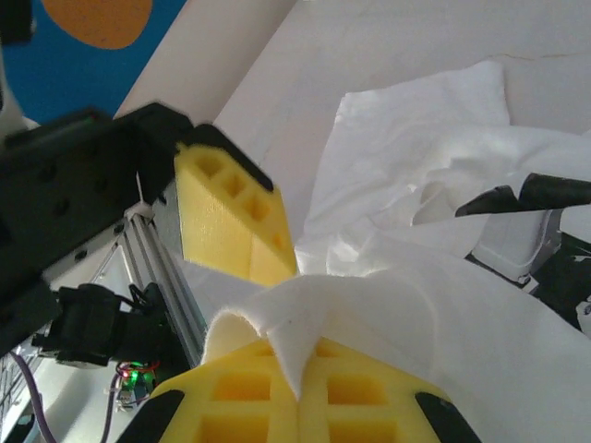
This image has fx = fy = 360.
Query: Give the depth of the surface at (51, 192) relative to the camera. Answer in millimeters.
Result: About 120 mm.
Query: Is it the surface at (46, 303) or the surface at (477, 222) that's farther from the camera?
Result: The surface at (477, 222).
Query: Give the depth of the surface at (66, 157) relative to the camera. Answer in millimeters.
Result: About 119 mm.
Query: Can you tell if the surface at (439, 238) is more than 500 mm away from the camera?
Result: No.
